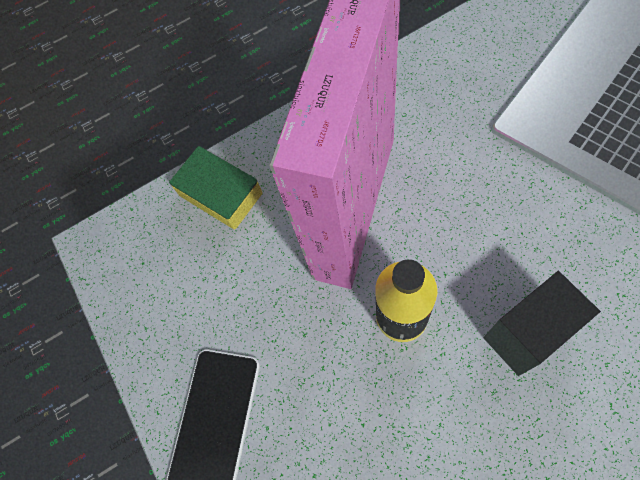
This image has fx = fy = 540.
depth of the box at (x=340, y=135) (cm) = 41.5
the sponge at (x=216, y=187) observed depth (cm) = 70.3
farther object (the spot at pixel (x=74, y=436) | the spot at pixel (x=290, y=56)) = spot at pixel (x=290, y=56)
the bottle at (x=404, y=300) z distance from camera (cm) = 52.1
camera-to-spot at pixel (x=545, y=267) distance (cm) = 66.1
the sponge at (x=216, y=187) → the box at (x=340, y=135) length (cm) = 32.5
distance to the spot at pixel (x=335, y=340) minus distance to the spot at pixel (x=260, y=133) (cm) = -11.9
